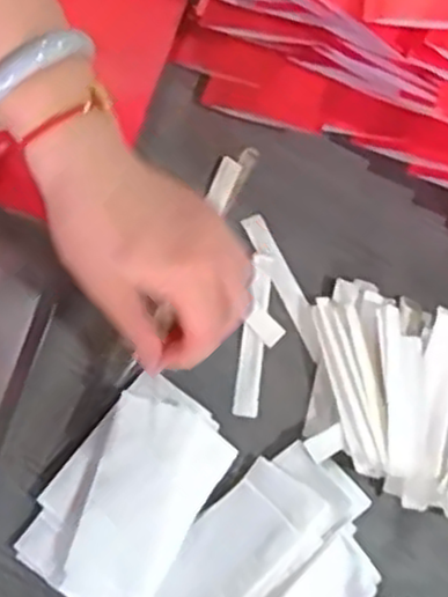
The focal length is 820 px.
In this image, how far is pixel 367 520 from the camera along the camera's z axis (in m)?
0.46

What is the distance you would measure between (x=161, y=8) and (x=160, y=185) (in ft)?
0.52

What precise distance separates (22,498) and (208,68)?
0.887ft

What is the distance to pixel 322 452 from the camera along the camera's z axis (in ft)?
1.50

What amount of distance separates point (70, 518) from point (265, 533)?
10.2cm

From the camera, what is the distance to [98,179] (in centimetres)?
36.9

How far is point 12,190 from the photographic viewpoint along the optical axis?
1.390 ft

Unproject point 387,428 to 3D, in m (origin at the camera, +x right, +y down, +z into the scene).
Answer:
(0.087, 0.069, 0.461)

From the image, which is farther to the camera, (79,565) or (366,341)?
(366,341)

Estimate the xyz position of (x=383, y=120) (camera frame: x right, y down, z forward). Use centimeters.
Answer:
(9.4, -10.6, 48.6)

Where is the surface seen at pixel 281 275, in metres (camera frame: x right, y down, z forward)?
(0.033, -0.014, 0.484)

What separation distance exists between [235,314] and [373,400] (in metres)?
0.11

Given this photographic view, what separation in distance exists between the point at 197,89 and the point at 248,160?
0.05 metres

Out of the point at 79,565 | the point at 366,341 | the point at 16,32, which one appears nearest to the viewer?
the point at 16,32

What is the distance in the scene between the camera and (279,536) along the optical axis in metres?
0.44

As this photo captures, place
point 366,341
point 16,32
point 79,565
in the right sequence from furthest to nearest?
point 366,341, point 79,565, point 16,32

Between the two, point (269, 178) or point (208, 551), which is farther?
point (269, 178)

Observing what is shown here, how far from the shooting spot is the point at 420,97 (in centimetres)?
46.2

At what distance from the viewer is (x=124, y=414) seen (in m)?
0.44

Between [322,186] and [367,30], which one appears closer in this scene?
[367,30]

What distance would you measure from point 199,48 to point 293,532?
11.19 inches

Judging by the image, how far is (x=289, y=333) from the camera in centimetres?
48.0

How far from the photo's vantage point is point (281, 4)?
44.6cm
